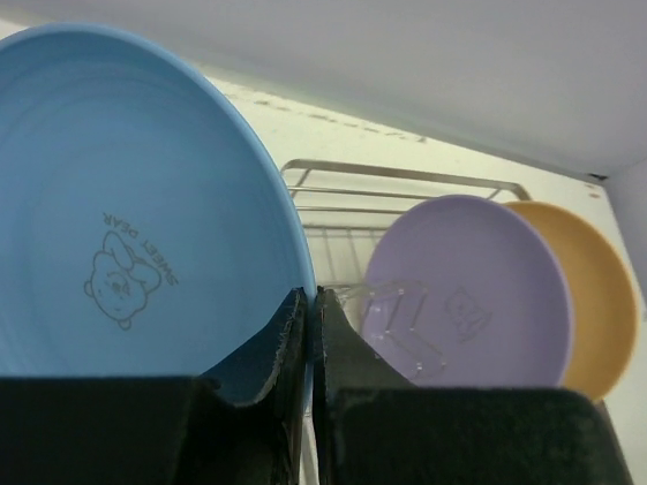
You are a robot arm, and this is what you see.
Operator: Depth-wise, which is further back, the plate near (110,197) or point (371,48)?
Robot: point (371,48)
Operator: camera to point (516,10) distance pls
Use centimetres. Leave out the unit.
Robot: 47.2
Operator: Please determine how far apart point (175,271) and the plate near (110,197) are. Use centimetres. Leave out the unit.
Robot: 4.2
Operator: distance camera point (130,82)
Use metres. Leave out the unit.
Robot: 0.167
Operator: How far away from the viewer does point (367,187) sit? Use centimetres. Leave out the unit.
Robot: 52.9
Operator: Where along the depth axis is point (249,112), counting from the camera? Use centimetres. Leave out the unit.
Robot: 49.1
